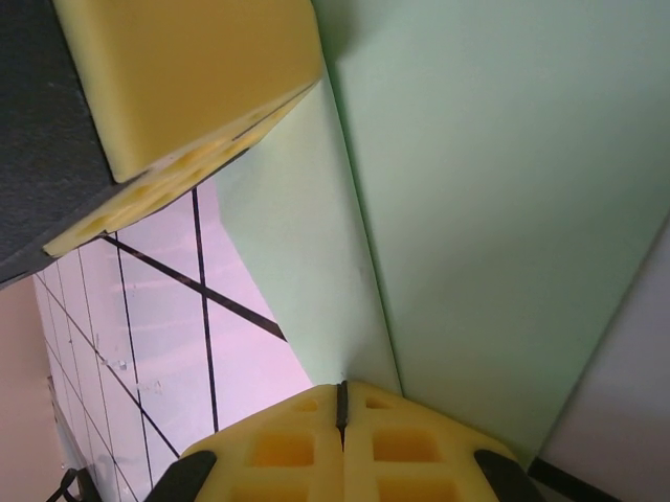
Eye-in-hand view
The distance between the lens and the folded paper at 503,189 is 6 cm.
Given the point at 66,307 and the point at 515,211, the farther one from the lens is the point at 66,307.
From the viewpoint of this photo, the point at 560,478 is 6 cm away.
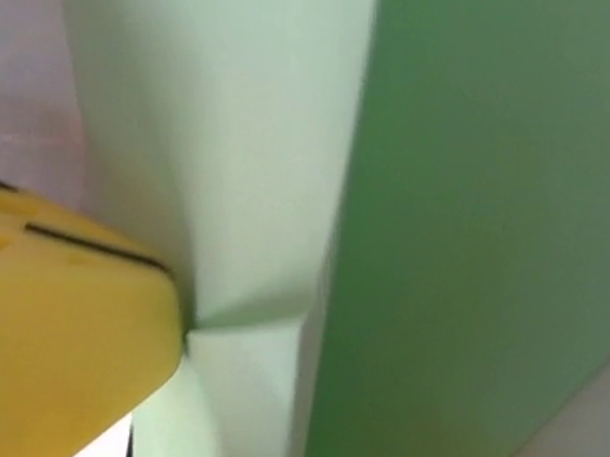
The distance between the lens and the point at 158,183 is 10 cm.
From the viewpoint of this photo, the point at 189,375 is 10 cm away.
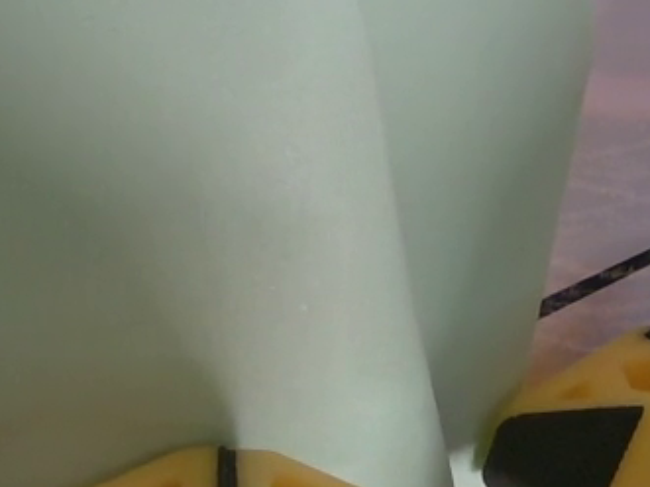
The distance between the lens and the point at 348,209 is 10 cm.
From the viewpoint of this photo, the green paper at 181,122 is 8 cm away.
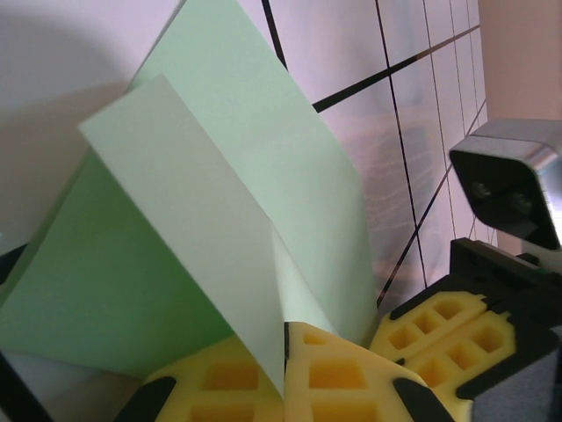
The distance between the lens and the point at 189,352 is 8 cm.
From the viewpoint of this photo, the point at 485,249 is 17 cm away.
